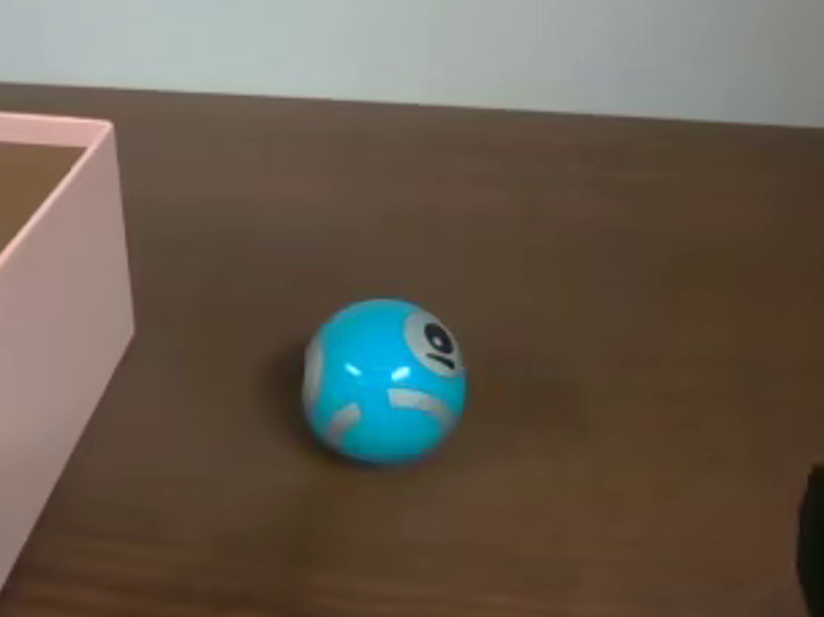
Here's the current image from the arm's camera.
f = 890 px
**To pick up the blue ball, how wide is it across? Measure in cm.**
5.5 cm.

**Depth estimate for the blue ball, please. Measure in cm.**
29.7 cm.

